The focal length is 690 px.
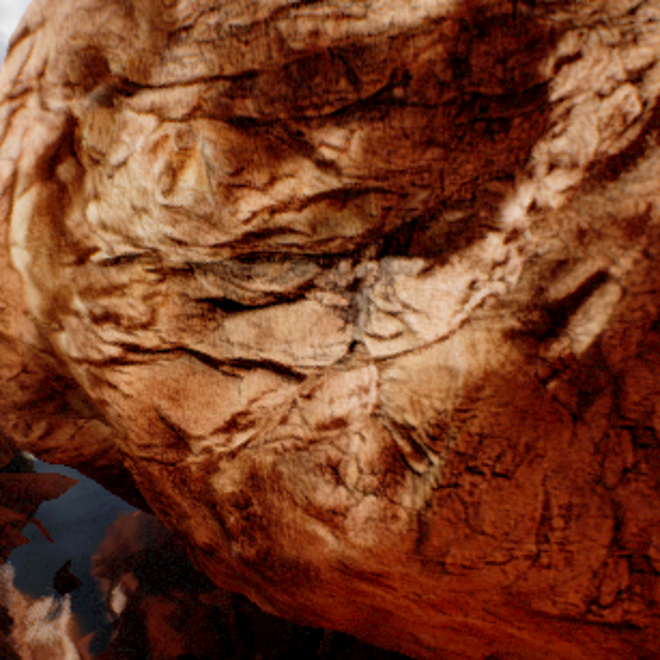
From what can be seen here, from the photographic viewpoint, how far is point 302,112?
1626 cm

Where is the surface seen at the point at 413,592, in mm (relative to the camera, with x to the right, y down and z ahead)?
(1701, 5474, 13928)

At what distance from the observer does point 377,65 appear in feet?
50.5

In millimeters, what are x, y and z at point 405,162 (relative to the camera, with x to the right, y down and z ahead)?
(1459, -3388, 15496)

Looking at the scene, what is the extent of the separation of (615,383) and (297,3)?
1018 cm

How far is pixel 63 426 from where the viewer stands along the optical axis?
65.7 ft

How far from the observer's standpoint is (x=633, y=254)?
13.7 meters

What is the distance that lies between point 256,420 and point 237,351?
63.7 inches

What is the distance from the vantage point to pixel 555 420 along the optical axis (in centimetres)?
1350

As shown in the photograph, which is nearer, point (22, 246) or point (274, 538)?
point (274, 538)

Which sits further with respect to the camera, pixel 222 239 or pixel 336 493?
pixel 222 239

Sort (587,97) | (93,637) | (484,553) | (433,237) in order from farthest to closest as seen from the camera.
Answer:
1. (93,637)
2. (433,237)
3. (587,97)
4. (484,553)

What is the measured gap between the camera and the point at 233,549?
15.5m

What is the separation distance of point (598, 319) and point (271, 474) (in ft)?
23.3

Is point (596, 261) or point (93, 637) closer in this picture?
point (596, 261)

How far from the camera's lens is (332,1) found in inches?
616

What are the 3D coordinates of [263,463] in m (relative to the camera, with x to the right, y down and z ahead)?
(-1.51, 2.98, 14.80)

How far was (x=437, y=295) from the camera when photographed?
1444cm

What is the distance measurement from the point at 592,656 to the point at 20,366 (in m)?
16.0

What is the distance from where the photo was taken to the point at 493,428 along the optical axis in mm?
13329

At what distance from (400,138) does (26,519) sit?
1461 inches

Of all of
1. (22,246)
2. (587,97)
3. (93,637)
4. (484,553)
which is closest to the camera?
(484,553)

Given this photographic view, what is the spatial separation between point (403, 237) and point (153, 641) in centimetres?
2612
